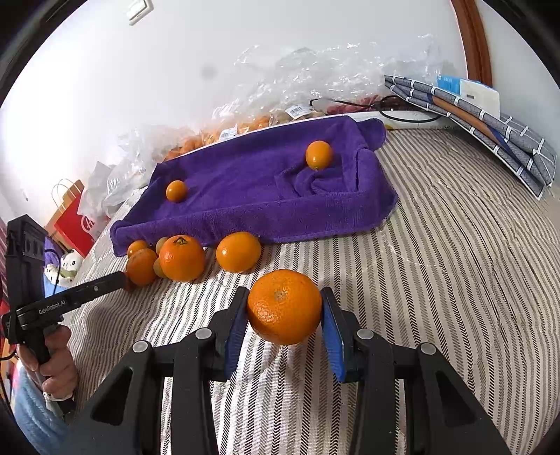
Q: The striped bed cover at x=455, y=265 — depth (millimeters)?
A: ~118 mm.
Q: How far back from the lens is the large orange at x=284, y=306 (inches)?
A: ~3.8 in.
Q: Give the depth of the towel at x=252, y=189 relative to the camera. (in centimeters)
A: ~25.4 cm.
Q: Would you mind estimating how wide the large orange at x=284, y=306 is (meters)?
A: ~0.037 m.
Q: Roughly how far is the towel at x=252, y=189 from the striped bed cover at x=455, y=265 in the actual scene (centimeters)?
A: ~22.5 cm.
